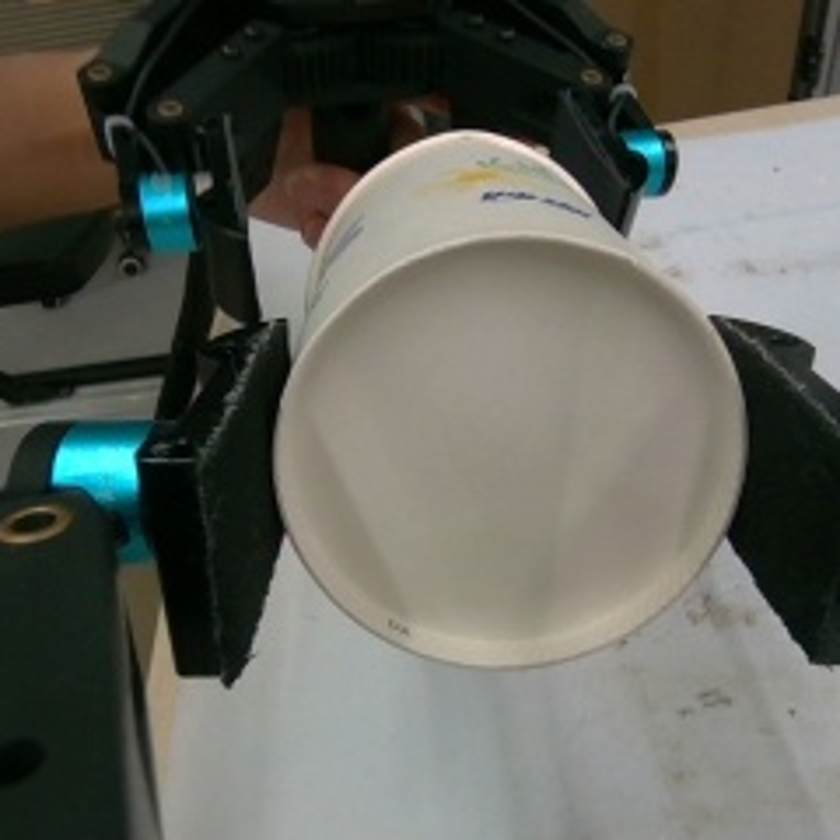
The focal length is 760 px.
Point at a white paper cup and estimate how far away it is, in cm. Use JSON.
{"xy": [512, 446], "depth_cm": 8.9}
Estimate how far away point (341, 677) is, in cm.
23.9
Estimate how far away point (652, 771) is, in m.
0.205
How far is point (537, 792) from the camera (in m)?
0.204
